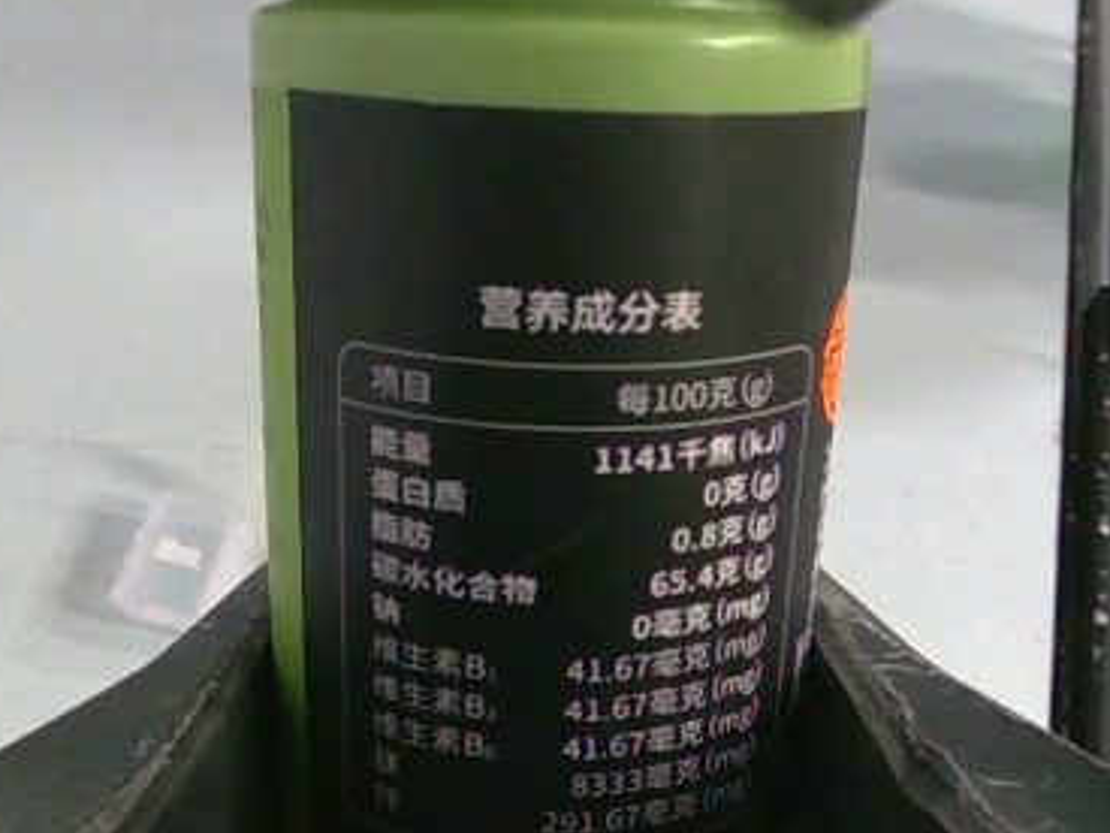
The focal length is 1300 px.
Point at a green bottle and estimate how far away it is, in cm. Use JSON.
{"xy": [553, 110], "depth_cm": 8.7}
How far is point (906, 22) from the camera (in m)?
0.543
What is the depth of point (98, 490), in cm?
42.3
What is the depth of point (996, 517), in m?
0.442
